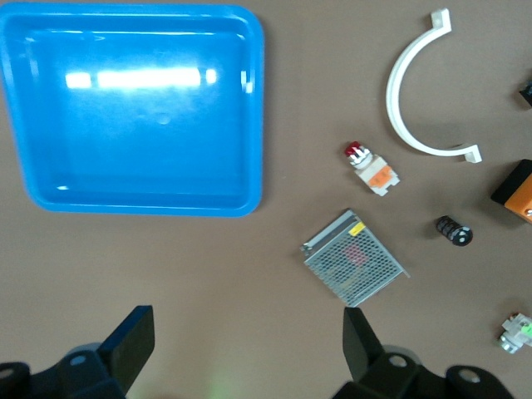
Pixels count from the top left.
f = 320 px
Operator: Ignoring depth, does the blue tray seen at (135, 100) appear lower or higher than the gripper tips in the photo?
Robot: higher
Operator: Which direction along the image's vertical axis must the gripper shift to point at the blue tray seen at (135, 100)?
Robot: up
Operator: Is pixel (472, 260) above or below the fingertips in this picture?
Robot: above
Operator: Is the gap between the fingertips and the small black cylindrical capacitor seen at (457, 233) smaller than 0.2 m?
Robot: no
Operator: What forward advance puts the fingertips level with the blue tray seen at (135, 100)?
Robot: 0.289 m
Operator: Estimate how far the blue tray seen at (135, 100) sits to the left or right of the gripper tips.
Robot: left 0.171 m
